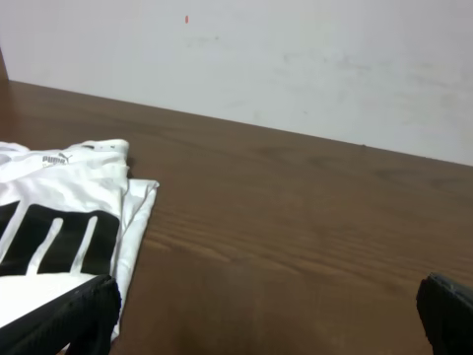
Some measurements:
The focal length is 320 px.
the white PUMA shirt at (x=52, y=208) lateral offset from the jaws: 0.209 meters to the left
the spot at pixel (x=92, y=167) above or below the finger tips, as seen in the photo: above
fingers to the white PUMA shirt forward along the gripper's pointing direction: 0.189 meters
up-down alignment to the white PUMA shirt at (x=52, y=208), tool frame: 0.088 meters down
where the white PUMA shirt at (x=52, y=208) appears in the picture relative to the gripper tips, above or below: above
